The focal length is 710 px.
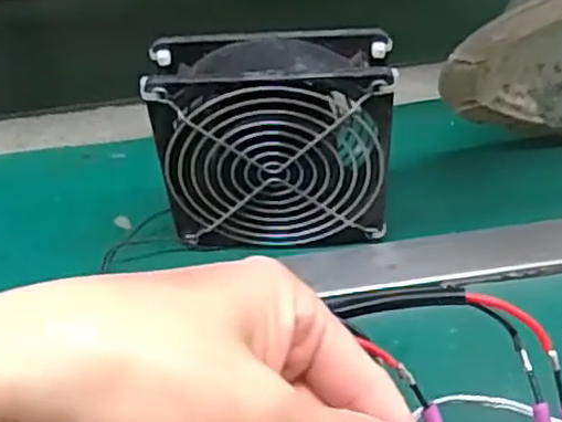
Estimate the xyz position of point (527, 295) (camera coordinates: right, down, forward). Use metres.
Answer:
(0.133, 0.046, 0.387)

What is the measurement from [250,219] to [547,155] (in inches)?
8.33

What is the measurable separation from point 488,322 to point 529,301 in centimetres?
2.6

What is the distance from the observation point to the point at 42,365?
0.488ft

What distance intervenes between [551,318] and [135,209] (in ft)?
0.82

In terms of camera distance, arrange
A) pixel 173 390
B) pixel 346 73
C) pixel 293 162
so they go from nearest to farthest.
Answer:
pixel 173 390
pixel 346 73
pixel 293 162

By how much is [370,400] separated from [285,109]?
7.05 inches

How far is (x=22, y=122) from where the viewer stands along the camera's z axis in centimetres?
51.1

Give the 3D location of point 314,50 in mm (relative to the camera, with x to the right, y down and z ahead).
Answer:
(16, -79, 351)

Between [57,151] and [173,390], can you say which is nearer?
[173,390]

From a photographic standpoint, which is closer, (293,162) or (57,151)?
(293,162)

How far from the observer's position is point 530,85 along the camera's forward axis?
1.439 ft

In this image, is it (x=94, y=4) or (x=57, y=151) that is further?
(x=94, y=4)

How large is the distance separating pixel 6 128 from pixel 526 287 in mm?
368

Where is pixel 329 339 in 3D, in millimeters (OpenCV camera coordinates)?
(14, 36, 199)

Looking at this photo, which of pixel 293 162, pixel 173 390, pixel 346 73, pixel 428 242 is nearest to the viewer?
pixel 173 390

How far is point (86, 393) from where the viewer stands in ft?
0.49

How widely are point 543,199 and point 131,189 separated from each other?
0.26 m

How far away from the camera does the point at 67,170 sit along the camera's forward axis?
0.47 meters

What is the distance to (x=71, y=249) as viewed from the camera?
42.5cm

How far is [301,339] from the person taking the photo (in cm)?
19.4

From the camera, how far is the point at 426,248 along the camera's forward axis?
410mm

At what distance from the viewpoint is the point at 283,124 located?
0.35 metres
